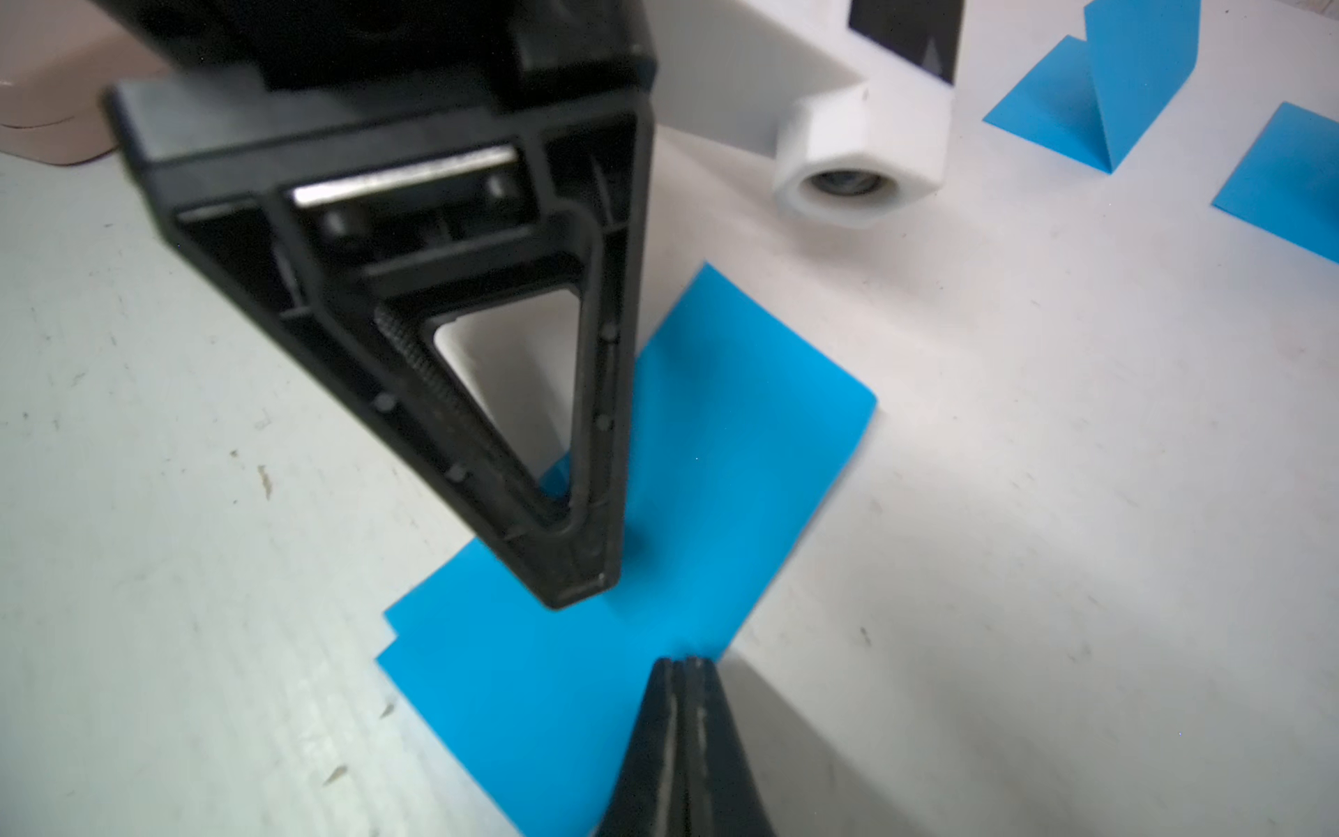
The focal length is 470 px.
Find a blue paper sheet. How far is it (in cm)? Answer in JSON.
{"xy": [523, 681], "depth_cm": 10.1}
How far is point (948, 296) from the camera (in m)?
0.159
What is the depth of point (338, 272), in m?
0.066
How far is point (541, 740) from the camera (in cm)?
9.6
